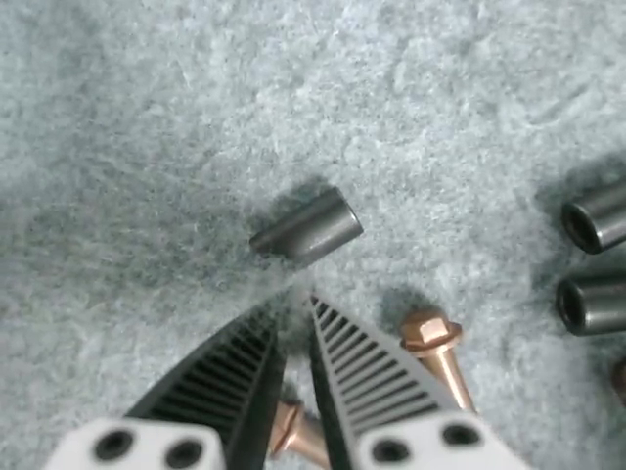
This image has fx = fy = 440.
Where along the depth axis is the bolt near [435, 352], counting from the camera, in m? 0.134 m.
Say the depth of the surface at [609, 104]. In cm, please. 14.5 cm.
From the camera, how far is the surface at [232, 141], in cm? 15.2 cm.
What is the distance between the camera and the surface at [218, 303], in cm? 15.3 cm.
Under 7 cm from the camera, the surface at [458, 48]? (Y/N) N.
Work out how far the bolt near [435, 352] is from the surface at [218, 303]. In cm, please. 7.3 cm.
